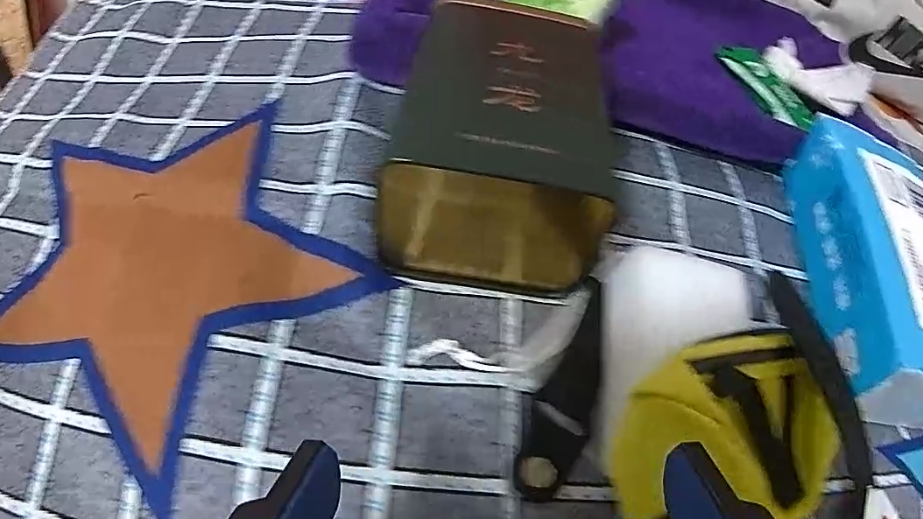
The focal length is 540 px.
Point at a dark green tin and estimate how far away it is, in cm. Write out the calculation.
Pixel: (502, 139)
Endpoints: (392, 128), (617, 163)
Size in the image = √((617 − 392)² + (163 − 128)²) = 228 px
Physical size ≈ 7.6 cm
Depth = focal length × physical size / size in the image = 540 × 7.6 / 228 = 18.0 cm
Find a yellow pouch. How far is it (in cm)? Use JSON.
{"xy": [729, 428], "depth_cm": 14.4}
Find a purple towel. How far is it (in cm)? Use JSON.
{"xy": [686, 52], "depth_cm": 34.6}
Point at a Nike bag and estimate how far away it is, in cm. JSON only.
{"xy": [896, 25], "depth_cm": 35.5}
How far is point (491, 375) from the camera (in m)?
0.194
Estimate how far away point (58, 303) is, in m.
0.166
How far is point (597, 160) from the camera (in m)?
0.174
